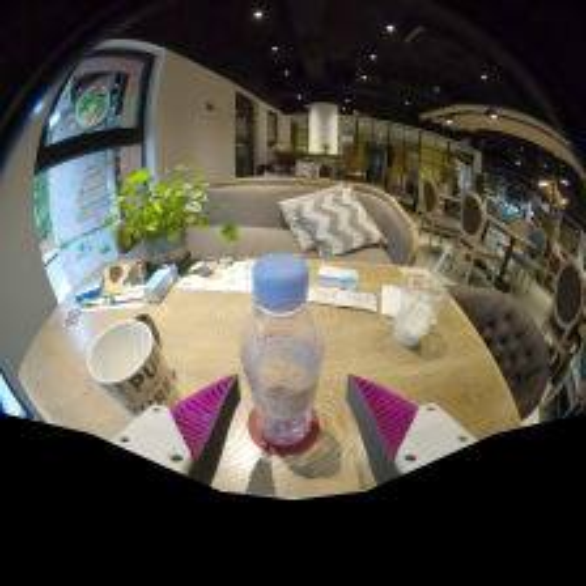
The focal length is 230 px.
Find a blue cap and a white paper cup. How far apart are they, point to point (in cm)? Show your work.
Blue cap: pixel (281, 270), depth ≈ 11.6 cm
White paper cup: pixel (124, 359), depth ≈ 20.9 cm
Offset across the image ≈ 22.0 cm
Depth offset = 20.9 - 11.6 = 9.3 cm
Distance = √(offset across the image² + depth offset²) = √(22.0² + 9.3²) = 23.9 cm
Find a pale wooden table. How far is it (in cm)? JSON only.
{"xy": [223, 336], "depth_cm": 38.4}
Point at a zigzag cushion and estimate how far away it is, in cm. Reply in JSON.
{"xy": [333, 218], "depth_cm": 119.0}
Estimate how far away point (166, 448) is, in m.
0.061
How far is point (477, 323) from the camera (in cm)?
70.8
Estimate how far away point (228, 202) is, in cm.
143.3
